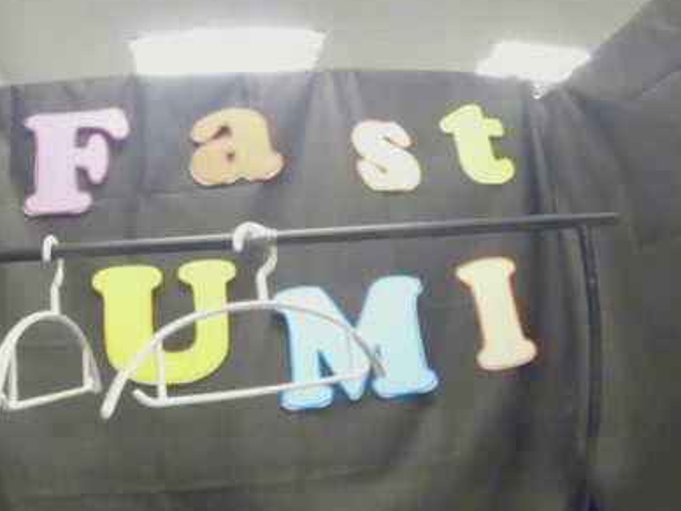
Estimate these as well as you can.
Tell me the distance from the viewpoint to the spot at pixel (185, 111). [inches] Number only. 53.6
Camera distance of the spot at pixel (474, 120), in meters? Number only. 1.440
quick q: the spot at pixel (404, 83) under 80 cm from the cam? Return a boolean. False
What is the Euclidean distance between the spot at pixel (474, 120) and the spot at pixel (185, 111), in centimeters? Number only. 76.4
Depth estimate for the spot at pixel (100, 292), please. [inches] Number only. 46.4
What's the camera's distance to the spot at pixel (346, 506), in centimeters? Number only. 104.3
